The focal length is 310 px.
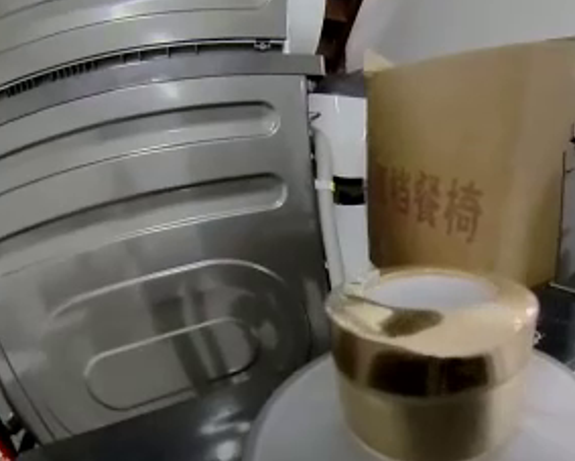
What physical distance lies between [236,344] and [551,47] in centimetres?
56.3

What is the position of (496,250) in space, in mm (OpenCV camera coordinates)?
(277, 17, 352)

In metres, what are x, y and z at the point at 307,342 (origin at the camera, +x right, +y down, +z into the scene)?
(0.024, 0.174, 0.477)

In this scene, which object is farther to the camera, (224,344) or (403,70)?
(403,70)

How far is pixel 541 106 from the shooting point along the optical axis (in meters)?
0.271

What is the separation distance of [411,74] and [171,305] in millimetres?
511

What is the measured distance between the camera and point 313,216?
18.38 inches

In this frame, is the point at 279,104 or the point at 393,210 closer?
the point at 279,104

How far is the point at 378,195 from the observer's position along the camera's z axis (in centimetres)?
68.0

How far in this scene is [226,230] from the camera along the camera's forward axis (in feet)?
1.453

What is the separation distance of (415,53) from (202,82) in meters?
1.342

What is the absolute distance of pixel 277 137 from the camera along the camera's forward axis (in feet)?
1.451

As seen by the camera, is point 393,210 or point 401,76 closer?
point 401,76

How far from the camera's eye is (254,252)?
1.484 ft

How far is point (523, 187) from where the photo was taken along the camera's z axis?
302 millimetres

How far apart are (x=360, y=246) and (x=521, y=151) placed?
0.818 meters

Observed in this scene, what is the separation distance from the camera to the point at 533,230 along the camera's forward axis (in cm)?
29.2

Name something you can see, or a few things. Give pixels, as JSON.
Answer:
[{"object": "gold cap", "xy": [433, 376]}]
